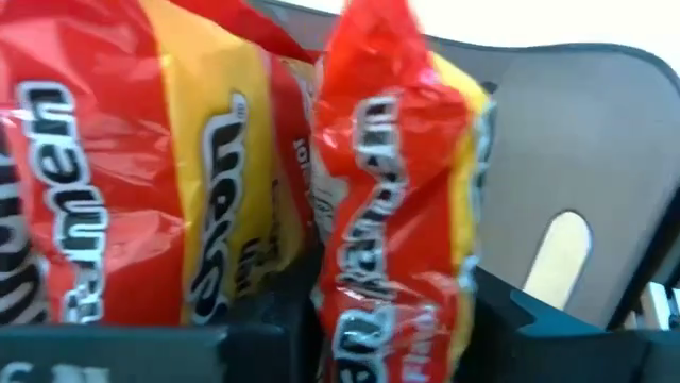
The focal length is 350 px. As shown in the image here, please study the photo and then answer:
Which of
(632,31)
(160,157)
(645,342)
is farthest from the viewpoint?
(632,31)

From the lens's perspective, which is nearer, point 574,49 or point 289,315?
point 289,315

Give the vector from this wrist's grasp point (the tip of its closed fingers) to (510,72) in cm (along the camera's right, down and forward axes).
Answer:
(6.2, -7.2, 3.7)

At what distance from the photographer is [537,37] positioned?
0.469 ft

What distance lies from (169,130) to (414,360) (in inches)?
2.31

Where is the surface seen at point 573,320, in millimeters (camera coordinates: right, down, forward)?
(41, 22, 60)

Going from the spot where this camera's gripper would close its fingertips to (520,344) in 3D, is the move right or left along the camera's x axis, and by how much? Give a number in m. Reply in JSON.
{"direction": "right", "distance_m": 0.019}

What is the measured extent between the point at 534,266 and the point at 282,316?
6.05 inches

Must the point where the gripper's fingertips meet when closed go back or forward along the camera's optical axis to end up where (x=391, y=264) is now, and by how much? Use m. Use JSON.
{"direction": "back", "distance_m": 0.050}

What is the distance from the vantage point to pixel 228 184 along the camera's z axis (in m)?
0.069

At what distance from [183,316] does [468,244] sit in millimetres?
55

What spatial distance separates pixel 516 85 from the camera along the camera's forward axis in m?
0.148

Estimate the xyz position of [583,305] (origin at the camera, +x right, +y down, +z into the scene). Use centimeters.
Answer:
(12.5, 5.8, 17.7)

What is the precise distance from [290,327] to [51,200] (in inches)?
1.80

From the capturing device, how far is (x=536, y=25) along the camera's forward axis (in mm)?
142

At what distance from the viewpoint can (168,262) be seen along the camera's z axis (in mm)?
61

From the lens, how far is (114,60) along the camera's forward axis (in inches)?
2.12

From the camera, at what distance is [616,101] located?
0.150 meters

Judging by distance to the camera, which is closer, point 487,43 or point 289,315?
point 289,315

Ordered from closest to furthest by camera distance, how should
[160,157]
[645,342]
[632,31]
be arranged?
[645,342] → [160,157] → [632,31]

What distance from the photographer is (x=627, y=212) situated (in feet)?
0.536

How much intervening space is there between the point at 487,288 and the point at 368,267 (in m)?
0.030

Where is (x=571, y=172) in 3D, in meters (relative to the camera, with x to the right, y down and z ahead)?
(0.106, -0.010, 0.158)

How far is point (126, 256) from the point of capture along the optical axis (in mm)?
59

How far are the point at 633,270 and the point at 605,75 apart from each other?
0.318ft

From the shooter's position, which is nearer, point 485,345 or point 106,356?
point 106,356

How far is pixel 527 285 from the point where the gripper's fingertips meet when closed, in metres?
0.109
